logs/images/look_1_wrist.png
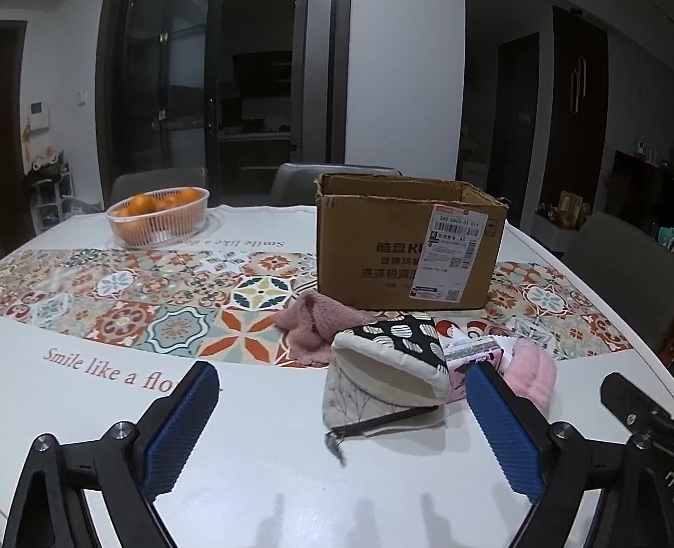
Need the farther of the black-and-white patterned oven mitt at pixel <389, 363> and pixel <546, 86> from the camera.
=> pixel <546, 86>
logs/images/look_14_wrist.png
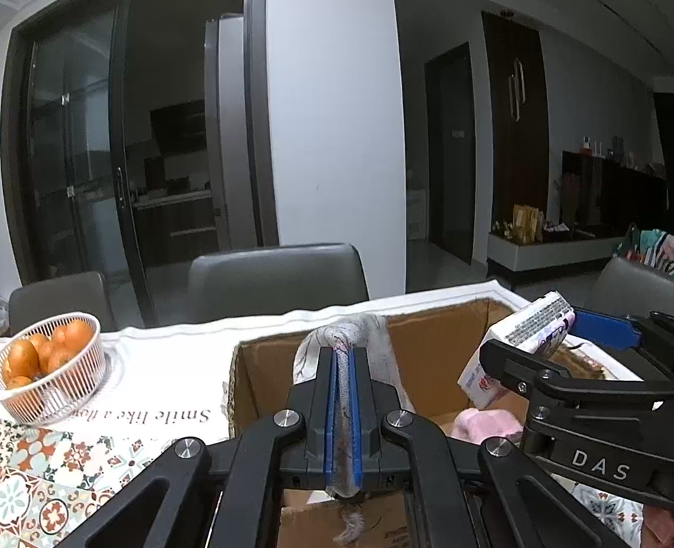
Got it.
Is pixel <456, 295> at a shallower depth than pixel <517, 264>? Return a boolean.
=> true
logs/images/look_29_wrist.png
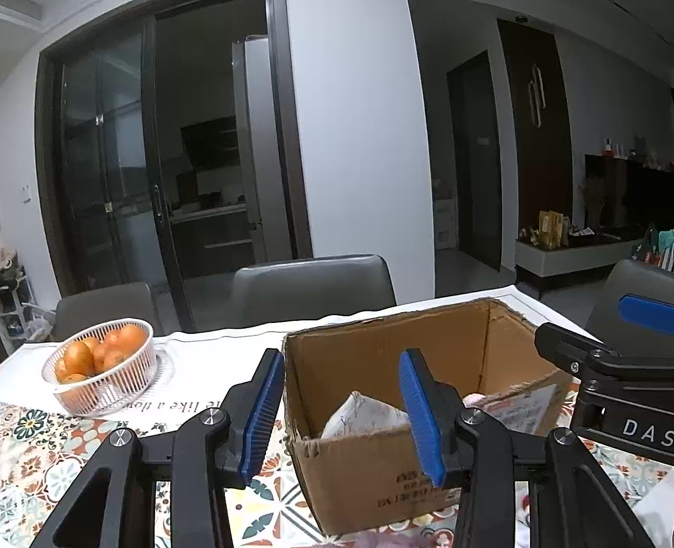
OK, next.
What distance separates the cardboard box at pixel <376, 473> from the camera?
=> approximately 190 mm
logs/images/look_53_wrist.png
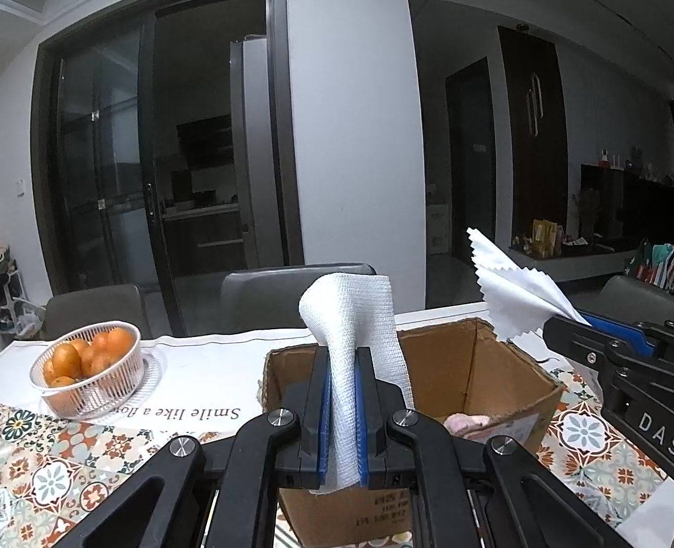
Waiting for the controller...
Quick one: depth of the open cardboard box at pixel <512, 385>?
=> approximately 269 mm
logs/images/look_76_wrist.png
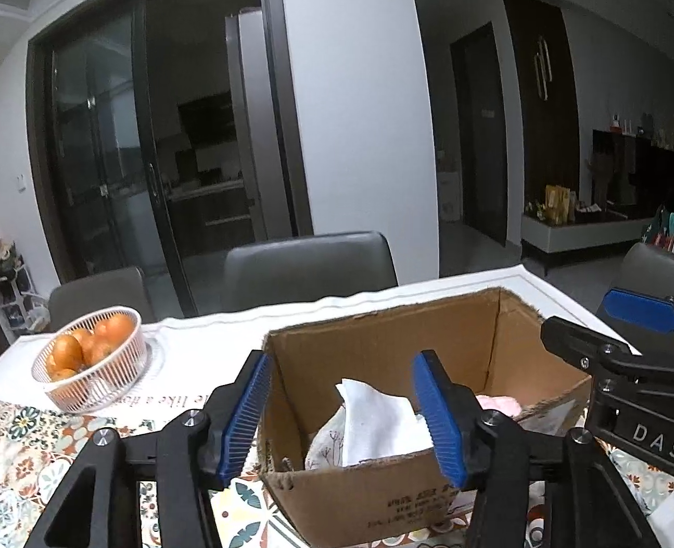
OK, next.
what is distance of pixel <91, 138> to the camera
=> approximately 1227 mm
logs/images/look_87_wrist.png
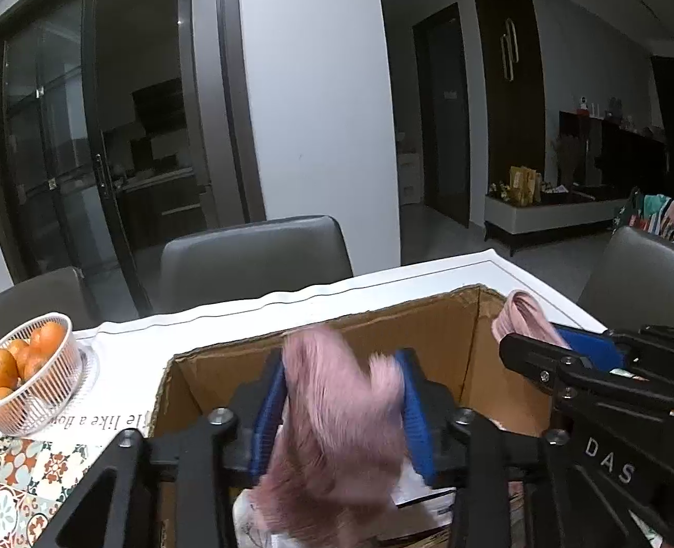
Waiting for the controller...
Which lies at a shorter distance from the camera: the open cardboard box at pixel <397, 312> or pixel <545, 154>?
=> the open cardboard box at pixel <397, 312>
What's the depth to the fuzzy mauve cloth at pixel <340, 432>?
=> approximately 100 mm
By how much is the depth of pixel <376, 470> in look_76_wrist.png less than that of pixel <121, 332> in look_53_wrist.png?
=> 360 mm
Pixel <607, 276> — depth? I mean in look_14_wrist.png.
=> approximately 447 mm
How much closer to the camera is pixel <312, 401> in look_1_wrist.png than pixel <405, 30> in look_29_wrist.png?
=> 898 mm
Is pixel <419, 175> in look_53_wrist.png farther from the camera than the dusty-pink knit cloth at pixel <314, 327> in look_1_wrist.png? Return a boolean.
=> true
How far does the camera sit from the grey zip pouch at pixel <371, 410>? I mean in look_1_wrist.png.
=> approximately 252 mm
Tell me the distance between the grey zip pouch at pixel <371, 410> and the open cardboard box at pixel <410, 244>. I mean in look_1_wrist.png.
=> approximately 197 mm
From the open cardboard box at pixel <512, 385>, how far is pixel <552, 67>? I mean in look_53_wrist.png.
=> approximately 3079 mm
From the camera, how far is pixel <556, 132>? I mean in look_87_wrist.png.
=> approximately 2158 mm
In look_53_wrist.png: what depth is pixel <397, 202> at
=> approximately 1436 mm
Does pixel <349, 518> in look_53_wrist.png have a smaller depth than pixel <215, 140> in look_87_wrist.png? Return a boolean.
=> true
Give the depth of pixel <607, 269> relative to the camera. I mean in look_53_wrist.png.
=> approximately 2080 mm
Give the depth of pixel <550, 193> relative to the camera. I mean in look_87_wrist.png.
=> approximately 2056 mm
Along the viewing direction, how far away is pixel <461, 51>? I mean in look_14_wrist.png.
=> approximately 2251 mm
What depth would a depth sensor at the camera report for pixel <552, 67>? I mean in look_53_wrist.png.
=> approximately 1914 mm
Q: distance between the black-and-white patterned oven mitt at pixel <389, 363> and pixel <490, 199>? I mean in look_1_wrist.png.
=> approximately 288 mm
